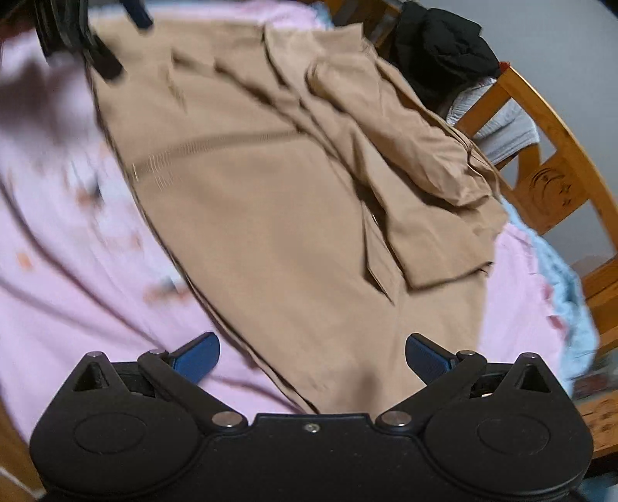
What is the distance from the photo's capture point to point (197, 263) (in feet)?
0.539

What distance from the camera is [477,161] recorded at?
41.1cm

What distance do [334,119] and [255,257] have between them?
201mm

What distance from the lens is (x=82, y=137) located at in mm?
161

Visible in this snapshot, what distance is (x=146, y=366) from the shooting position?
7.4 cm

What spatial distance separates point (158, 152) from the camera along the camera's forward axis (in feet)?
0.579

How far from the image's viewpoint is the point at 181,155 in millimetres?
185

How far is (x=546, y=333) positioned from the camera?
354 millimetres

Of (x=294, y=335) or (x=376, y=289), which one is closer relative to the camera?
(x=294, y=335)

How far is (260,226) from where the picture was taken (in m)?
0.199

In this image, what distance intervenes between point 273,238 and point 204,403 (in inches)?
5.84

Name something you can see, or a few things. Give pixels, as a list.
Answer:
- light blue blanket (568, 293)

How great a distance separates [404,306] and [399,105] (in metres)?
0.312

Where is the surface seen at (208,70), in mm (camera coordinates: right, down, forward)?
(-120, -225, 258)

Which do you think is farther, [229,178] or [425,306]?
[425,306]

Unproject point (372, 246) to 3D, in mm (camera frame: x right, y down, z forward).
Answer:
(47, -16, 231)

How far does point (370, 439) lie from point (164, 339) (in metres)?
0.124

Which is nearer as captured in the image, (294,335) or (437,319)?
(294,335)
